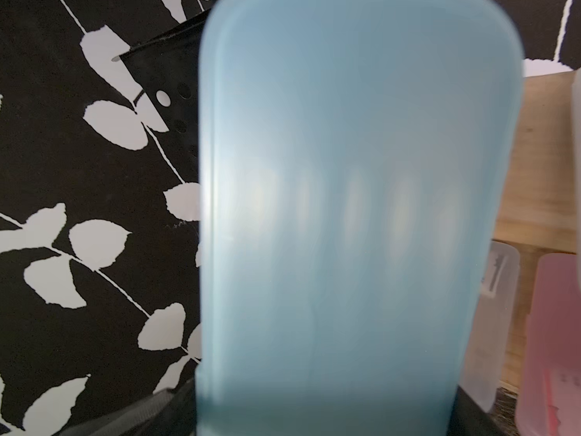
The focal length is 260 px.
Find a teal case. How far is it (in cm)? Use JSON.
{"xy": [361, 94], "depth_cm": 5.6}
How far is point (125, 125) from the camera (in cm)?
43.1
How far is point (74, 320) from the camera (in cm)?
42.9
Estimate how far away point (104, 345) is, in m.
0.47
